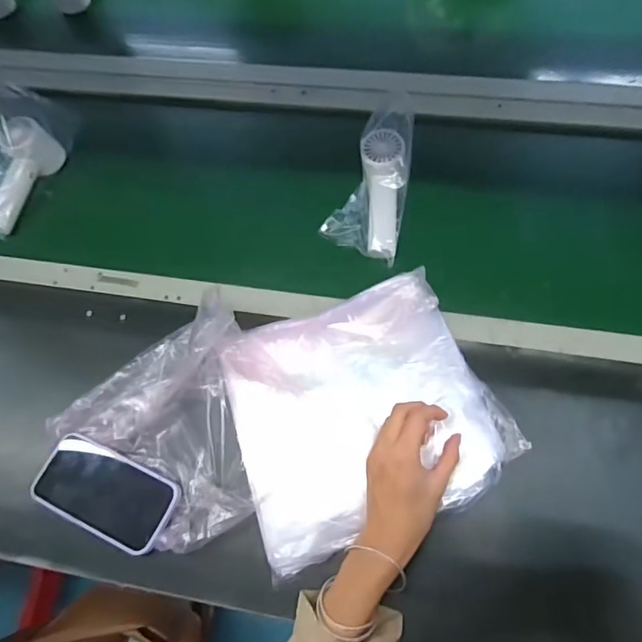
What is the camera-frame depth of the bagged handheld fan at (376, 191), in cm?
59.5
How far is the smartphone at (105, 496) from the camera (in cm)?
49.6
